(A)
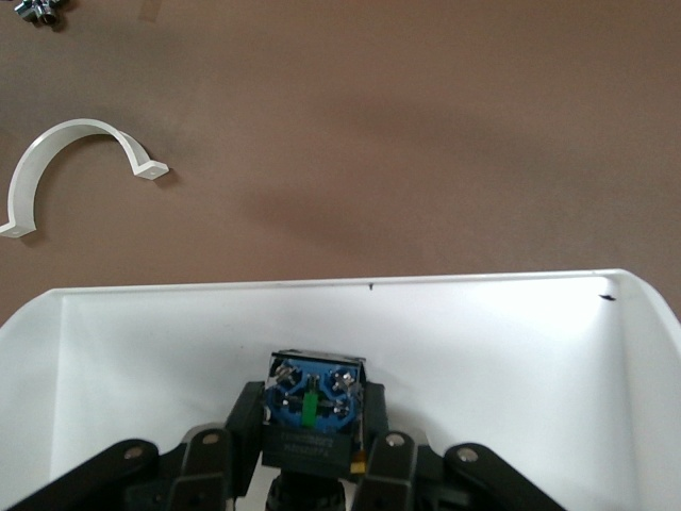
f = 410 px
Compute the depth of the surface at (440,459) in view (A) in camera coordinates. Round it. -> 4 in.
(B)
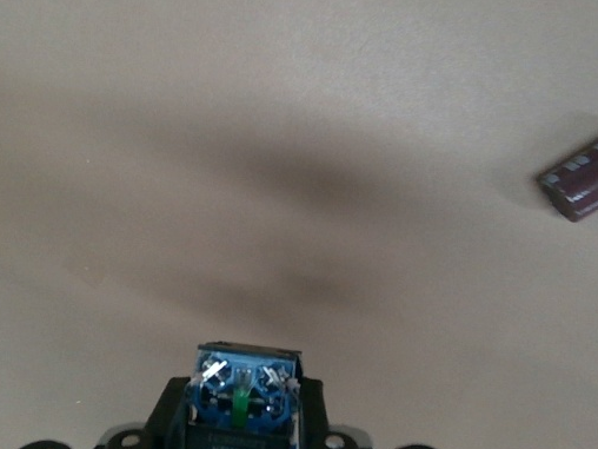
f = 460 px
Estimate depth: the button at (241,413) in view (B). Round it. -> 6 in.
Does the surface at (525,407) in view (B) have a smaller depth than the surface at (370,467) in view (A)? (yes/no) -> No.
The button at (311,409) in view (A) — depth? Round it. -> 6 in.
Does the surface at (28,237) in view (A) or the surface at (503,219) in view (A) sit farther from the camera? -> The surface at (28,237) in view (A).
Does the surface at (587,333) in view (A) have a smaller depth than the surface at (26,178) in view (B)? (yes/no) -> Yes.
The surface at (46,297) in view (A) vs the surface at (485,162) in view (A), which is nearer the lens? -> The surface at (46,297) in view (A).
